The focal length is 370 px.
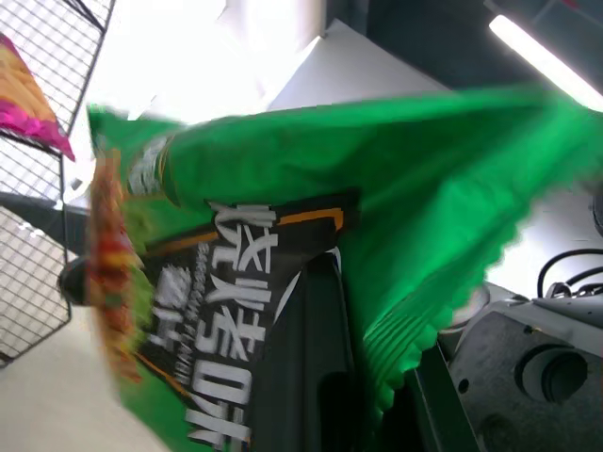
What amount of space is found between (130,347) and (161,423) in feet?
0.097

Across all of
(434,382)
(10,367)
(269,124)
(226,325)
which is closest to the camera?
(434,382)

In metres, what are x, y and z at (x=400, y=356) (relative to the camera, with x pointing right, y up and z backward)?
(0.017, -0.021, -0.062)

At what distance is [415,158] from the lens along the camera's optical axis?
0.074m

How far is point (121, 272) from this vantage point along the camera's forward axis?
5.44 inches

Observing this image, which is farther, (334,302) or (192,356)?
(192,356)

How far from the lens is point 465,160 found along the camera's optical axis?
7.0 centimetres

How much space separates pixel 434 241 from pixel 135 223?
0.341ft

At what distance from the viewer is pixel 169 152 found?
11.1cm

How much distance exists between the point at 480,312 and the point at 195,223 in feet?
0.849

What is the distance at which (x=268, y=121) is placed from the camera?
0.086 metres

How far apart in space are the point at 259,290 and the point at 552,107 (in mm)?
82

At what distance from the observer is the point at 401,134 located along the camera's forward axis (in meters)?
0.073

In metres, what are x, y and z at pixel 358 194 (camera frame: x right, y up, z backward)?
(0.014, 0.009, -0.087)

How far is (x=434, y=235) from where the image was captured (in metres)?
0.069

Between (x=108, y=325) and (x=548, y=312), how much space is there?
0.265 meters

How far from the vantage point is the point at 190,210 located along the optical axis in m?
0.116

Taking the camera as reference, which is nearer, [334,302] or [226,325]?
[334,302]

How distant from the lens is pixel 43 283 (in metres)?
0.548

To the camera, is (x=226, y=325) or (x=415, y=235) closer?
(x=415, y=235)

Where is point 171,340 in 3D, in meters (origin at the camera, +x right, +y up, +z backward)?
(-0.043, -0.037, -0.124)

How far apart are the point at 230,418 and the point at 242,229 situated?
0.057 m

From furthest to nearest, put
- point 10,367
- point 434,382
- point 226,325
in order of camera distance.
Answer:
point 10,367 → point 226,325 → point 434,382
